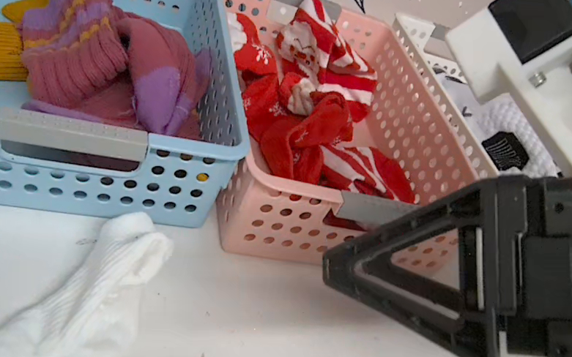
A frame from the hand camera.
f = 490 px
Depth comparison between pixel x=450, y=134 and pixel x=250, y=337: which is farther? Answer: Pixel x=450, y=134
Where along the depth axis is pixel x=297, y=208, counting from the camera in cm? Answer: 33.4 cm
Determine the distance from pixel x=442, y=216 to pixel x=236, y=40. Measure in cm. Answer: 31.2 cm
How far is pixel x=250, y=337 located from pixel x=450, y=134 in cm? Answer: 25.6 cm
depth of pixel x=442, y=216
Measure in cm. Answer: 19.0 cm
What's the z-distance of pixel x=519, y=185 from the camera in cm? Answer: 17.7 cm
